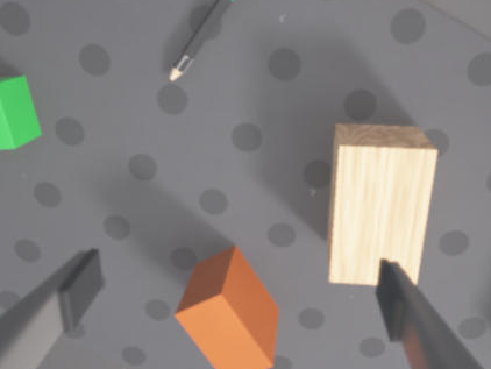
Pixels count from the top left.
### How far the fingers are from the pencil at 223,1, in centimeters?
15.4 centimeters

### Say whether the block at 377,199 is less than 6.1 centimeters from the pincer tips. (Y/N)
N

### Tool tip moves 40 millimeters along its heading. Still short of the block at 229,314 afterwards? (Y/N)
Y

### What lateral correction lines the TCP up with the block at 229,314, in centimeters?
1.8 centimeters to the left

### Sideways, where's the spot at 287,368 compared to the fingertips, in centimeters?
1.4 centimeters to the right

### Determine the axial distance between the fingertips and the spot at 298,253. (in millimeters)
145 millimeters

